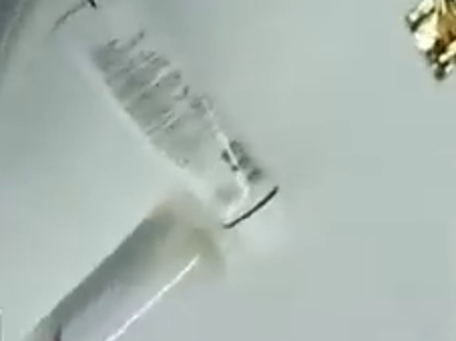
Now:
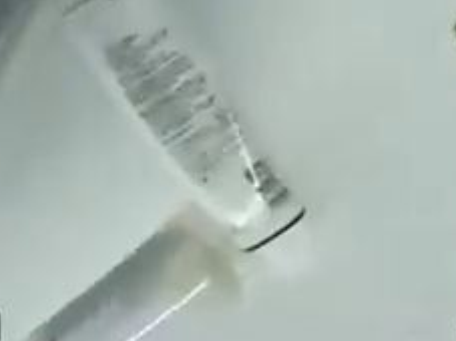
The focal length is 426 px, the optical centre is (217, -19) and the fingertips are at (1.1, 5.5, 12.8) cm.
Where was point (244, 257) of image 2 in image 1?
[225, 233]
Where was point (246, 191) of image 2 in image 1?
[224, 171]
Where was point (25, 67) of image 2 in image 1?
[22, 72]
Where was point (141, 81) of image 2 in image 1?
[125, 79]
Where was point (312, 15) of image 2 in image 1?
[272, 14]
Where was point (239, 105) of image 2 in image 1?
[212, 94]
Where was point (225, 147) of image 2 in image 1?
[203, 133]
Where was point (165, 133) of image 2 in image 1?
[149, 124]
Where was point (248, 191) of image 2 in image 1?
[226, 171]
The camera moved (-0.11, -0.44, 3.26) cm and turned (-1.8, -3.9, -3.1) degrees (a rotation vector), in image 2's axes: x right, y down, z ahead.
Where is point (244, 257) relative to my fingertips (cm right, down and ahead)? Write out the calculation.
In image 1: (225, 233)
Lens distortion: too large to triangulate
Depth: about 21.2 cm
Right of the camera: about 1.5 cm
Down from the camera: about 16.2 cm
Offset = (right, down, depth) - fingertips = (1.5, 16.2, 21.2) - (1.1, 5.5, 12.8) = (0.4, 10.7, 8.4) cm
Would closing now pinch that exact spot? no
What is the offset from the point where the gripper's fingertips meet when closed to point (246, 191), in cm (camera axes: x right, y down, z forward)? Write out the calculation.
In image 1: (224, 171)
Lens distortion: too large to triangulate
Depth: about 19.0 cm
Right of the camera: about 1.4 cm
Down from the camera: about 10.3 cm
Offset = (right, down, depth) - fingertips = (1.4, 10.3, 19.0) - (1.1, 5.5, 12.8) = (0.3, 4.8, 6.2) cm
Would closing now pinch that exact spot? no
